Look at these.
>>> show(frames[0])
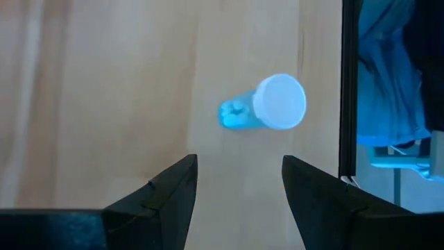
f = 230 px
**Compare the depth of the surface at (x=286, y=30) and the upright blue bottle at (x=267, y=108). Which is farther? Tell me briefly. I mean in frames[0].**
The surface at (x=286, y=30) sits farther back.

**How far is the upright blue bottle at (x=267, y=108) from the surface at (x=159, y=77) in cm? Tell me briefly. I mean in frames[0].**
7.9cm or so.

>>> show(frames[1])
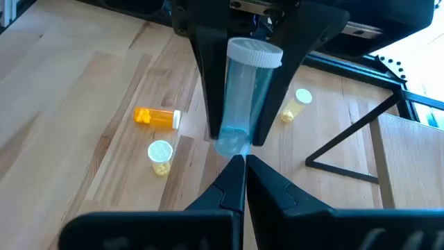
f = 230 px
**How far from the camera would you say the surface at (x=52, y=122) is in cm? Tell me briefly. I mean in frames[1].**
30.2cm.

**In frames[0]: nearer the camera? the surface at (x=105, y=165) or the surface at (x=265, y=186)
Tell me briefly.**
The surface at (x=105, y=165) is nearer.

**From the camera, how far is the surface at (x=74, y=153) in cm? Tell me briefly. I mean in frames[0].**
Close to 12.8cm.

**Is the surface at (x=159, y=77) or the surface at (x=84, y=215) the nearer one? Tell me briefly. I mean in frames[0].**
Pretty sure it's the surface at (x=84, y=215).

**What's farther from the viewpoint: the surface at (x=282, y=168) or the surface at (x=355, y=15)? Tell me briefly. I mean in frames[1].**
The surface at (x=282, y=168) is the farther one.

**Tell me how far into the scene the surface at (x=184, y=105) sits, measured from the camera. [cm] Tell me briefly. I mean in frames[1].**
I'd say 35.7cm.

